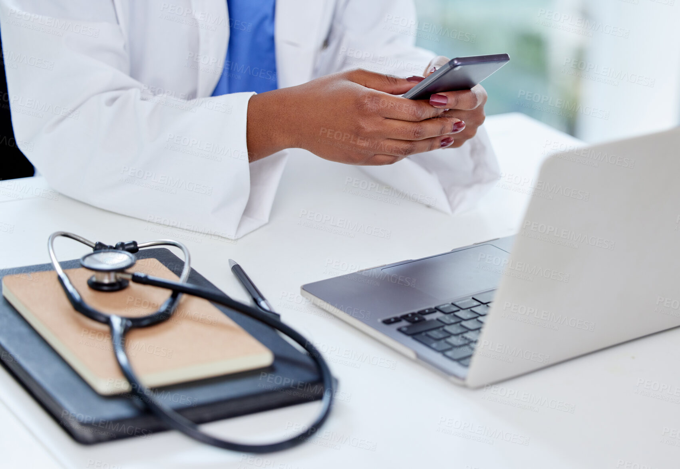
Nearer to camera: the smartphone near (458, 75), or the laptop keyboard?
The laptop keyboard.

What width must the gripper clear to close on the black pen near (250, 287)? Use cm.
0.8 centimeters.

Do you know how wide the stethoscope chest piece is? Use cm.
4.1 centimeters.

